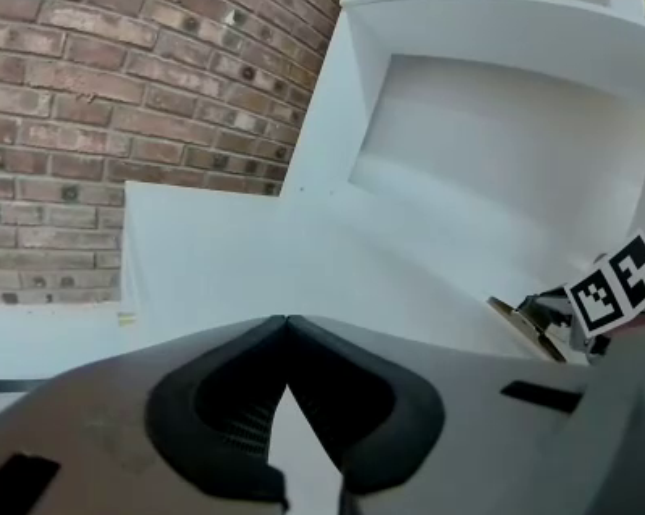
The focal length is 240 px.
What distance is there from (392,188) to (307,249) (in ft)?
1.507

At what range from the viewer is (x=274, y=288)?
27.2 cm

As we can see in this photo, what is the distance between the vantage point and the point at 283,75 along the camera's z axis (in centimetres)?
51.8

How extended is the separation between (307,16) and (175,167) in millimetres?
541

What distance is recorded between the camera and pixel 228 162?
1.846ft

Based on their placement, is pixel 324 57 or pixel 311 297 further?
pixel 324 57

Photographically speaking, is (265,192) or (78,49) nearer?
(78,49)

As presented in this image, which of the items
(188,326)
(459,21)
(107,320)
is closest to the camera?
(188,326)

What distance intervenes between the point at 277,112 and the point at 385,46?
36.9cm

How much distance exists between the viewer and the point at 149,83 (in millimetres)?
324

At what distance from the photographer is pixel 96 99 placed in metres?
0.271

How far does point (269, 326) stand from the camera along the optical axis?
0.104 meters

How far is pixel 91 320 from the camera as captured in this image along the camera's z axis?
1.577 ft

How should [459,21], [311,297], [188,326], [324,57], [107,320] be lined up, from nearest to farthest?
[188,326] → [311,297] → [459,21] → [107,320] → [324,57]

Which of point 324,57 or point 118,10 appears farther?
point 324,57

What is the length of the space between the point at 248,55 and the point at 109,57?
312mm

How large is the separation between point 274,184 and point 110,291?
1.864 feet

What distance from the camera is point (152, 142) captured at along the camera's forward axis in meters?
0.402

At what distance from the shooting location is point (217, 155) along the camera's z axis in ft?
1.742

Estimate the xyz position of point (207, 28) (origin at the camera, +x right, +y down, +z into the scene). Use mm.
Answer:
(-227, -471, 327)

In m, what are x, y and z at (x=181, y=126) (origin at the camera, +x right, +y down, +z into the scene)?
(-0.307, -0.280, 0.426)

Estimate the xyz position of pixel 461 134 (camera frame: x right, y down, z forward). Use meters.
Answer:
(0.388, -0.308, 0.575)

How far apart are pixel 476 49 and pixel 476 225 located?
1.390 ft
